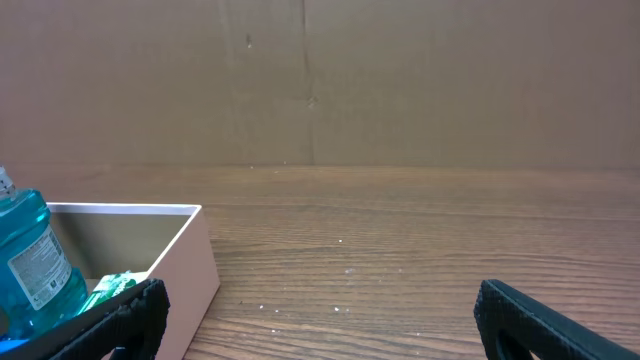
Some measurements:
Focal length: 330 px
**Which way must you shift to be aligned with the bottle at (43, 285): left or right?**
left

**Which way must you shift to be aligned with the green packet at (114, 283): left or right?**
left

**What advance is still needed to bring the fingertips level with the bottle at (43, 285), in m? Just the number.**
0.147

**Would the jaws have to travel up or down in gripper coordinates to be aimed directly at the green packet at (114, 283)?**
down

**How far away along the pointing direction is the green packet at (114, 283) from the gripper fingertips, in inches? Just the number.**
7.0

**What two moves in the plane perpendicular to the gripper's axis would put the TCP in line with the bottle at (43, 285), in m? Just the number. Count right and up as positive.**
-0.244, -0.134

